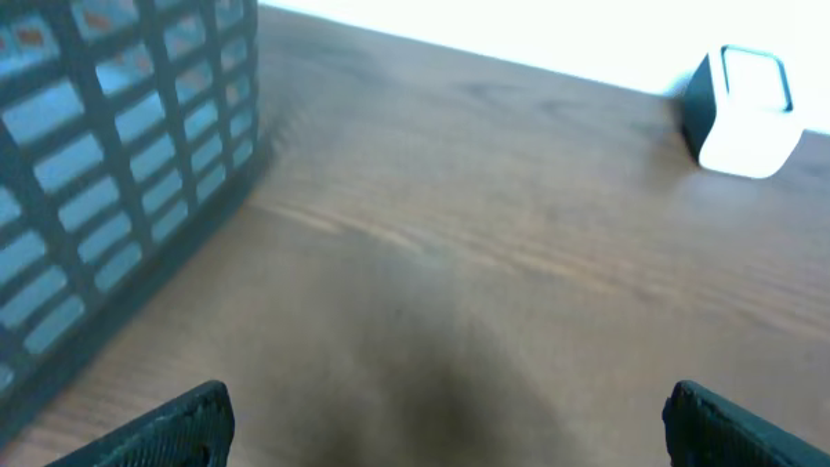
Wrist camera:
**Tell me how far into the scene the basket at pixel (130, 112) sits, measured from the camera.**
Somewhere near 18.9 cm.

**Which way is the basket, left or right of the gripper jaws?**
Left, no doubt.

**Which one, up or down in the camera frame, makes the tool point straight at the basket?**
Go up.

